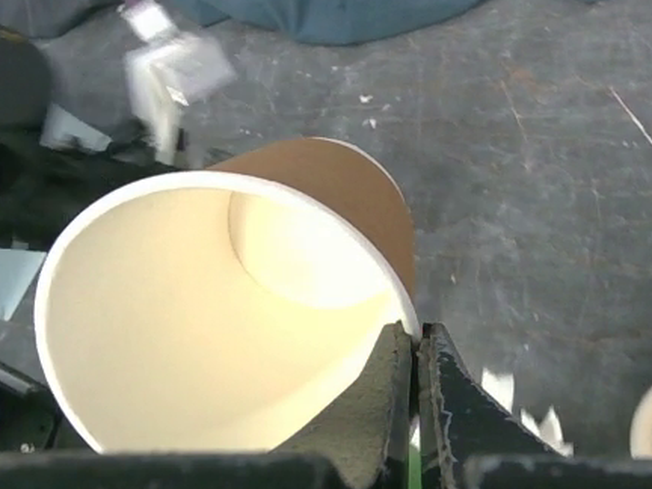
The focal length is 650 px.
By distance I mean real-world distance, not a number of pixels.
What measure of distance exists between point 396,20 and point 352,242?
0.49 meters

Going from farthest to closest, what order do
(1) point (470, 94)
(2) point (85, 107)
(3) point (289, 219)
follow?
(2) point (85, 107), (1) point (470, 94), (3) point (289, 219)

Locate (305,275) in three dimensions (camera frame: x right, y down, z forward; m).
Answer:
(-0.006, 0.010, 0.212)

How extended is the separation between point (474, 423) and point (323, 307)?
0.13 meters

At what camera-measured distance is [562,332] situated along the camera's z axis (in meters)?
0.47

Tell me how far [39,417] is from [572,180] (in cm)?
52.2

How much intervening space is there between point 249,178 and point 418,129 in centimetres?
44.6

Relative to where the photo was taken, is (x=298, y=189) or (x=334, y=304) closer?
(x=298, y=189)

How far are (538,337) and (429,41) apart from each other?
0.904 feet

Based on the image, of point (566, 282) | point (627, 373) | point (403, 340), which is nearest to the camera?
point (403, 340)

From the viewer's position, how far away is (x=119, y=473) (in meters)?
0.04

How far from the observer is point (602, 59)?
0.50m

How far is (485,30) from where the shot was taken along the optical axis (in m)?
0.55

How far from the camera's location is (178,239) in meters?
0.18

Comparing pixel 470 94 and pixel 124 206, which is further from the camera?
pixel 470 94

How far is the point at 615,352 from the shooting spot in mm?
449

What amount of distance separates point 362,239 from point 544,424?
38.8 centimetres

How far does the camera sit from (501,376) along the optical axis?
1.575 ft

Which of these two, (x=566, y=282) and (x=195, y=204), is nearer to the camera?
(x=195, y=204)

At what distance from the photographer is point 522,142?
51.5 centimetres

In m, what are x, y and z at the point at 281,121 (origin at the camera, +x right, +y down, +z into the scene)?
(-0.038, -0.113, 0.617)

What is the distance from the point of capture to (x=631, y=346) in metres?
0.45

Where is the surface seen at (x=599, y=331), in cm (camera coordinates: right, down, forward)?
(20.2, 6.4, 45.7)
